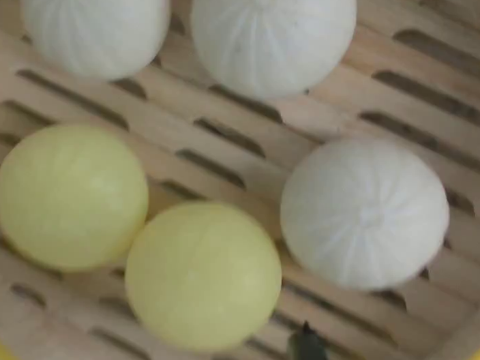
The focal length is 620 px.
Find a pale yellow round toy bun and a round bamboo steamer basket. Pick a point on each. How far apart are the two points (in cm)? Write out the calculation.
Pale yellow round toy bun: pixel (71, 187), depth ≈ 21.7 cm
Round bamboo steamer basket: pixel (453, 84), depth ≈ 21.4 cm
Offset across the image ≈ 13.7 cm
Depth offset = 21.7 − 21.4 = 0.3 cm
Distance = √(offset across the image² + depth offset²) = √(13.7² + 0.3²) = 13.7 cm
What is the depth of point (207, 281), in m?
0.21
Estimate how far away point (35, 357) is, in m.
0.25
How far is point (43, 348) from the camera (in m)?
0.26
